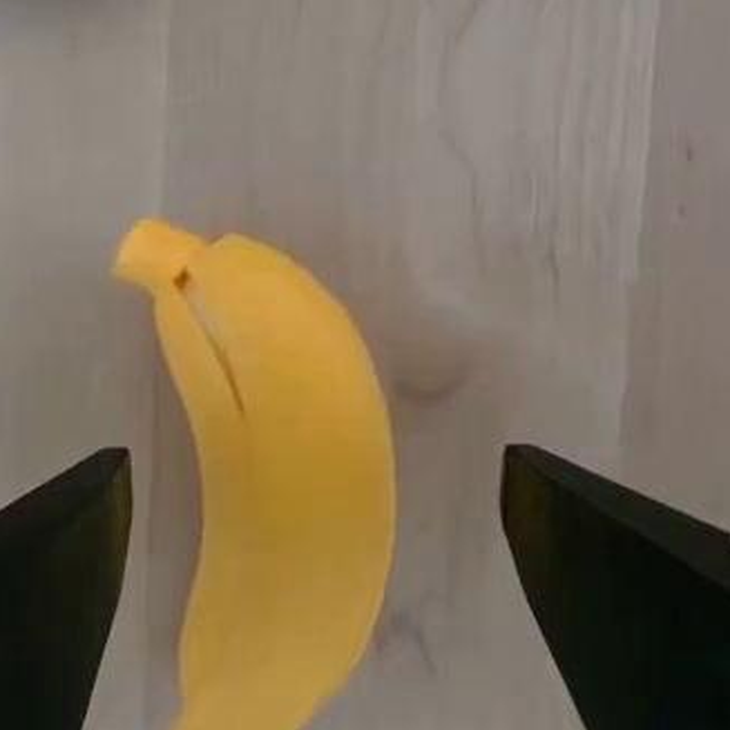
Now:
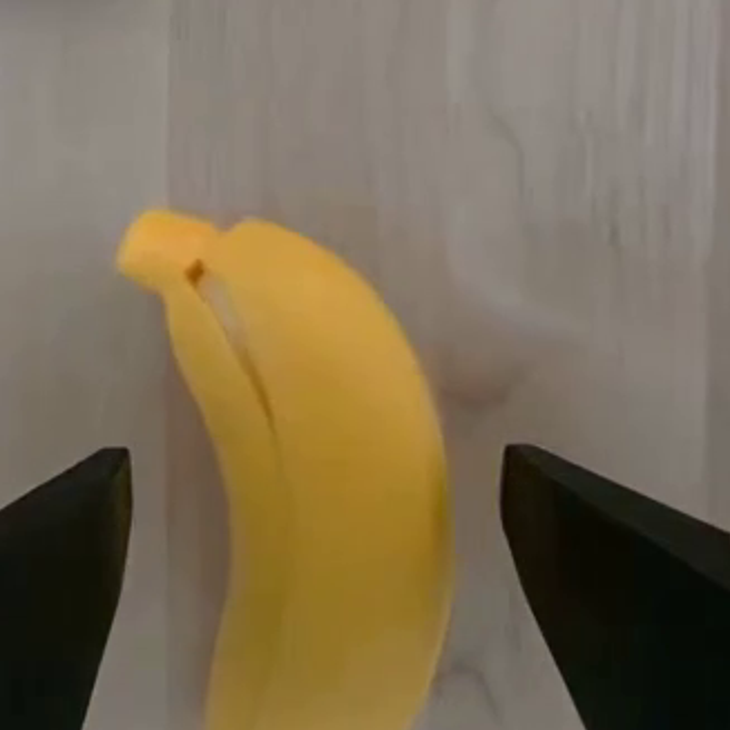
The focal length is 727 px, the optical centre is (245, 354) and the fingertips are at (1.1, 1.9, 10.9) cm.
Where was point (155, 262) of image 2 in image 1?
[147, 267]
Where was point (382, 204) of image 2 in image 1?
[350, 216]
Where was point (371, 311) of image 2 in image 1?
[338, 322]
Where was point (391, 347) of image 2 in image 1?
[354, 354]
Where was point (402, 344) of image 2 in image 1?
[362, 351]
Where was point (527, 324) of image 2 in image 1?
[473, 327]
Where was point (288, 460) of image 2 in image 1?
[258, 455]
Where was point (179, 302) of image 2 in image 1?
[167, 305]
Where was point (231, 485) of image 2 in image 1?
[205, 476]
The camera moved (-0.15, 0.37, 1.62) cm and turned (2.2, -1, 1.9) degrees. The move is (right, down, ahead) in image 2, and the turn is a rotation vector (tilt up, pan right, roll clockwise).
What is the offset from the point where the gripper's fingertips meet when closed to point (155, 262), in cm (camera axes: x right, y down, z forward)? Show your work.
Same point in image 1: (147, 267)
Lens distortion: small
Without the rotation = (147, 267) rotated by (-2.2, 1, -1.9) degrees = (158, 298)
Shift in y = 298 − 262 = 36 px
Pixels from centre = 298 − 354 = -56 px
Depth = (focal length × move down − pixels from centre × move ahead) ÷ shift = (727 × 0.37 − (-56) × 1.62) ÷ 36 = (268.99 − (-90.72)) ÷ 36 = 359.71 ÷ 36 = 10.0 cm
Right of the camera = (x − centre x) × depth ÷ focal length = (155 − 245) × 10.0 ÷ 727 = -1.2 cm
Down from the camera = (y − centre y) × depth ÷ focal length = (262 − 354) × 10.0 ÷ 727 = -1.3 cm
Offset = (right, down, depth) − fingertips = (-1.2, -1.3, 10.0) − (1.1, 1.9, 10.9) = (-2.3, -3.2, -0.9) cm
If I closed now, would that point be between the fingertips? no
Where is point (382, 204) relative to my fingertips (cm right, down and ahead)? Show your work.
Same point in image 1: (350, 216)
Lens distortion: small
Without the rotation = (350, 216) rotated by (-2.2, 1, -1.9) degrees = (358, 241)
Shift in y = 241 − 204 = 37 px
Pixels from centre = 241 − 354 = -113 px
Depth = (focal length × move down − pixels from centre × move ahead) ÷ shift = (727 × 0.37 − (-113) × 1.62) ÷ 37 = (268.99 − (-183.06)) ÷ 37 = 452.05 ÷ 37 = 12.2 cm
Right of the camera = (x − centre x) × depth ÷ focal length = (382 − 245) × 12.2 ÷ 727 = 2.3 cm
Down from the camera = (y − centre y) × depth ÷ focal length = (204 − 354) × 12.2 ÷ 727 = -2.5 cm
Offset = (right, down, depth) − fingertips = (2.3, -2.5, 12.2) − (1.1, 1.9, 10.9) = (1.2, -4.4, 1.3) cm
If I closed now, would that point be between the fingertips? no
